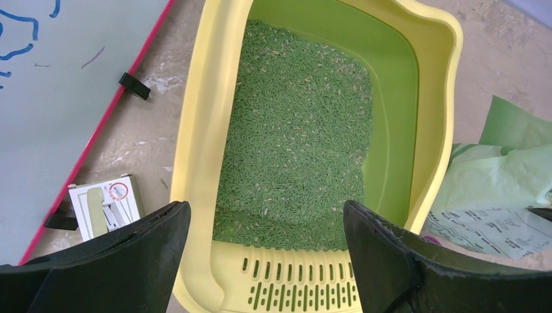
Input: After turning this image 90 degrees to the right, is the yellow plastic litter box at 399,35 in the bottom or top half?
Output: Bottom.
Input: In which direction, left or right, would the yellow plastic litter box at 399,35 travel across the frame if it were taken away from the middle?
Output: Right.
